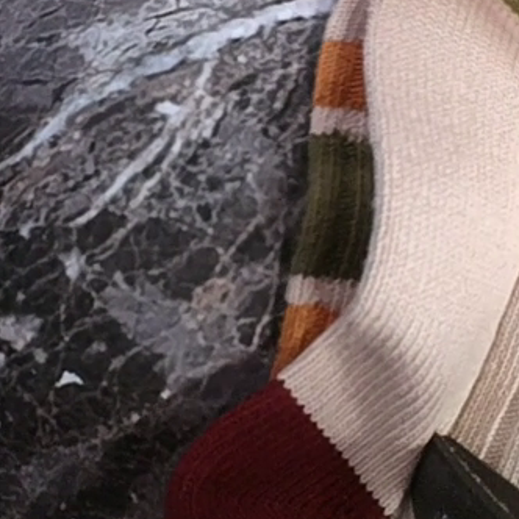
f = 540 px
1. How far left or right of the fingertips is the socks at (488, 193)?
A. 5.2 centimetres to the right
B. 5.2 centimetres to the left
A. 5.2 centimetres to the right
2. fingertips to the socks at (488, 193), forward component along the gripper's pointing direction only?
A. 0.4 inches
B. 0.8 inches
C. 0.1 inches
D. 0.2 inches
B. 0.8 inches
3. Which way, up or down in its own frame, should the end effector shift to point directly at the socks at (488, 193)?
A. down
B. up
B. up
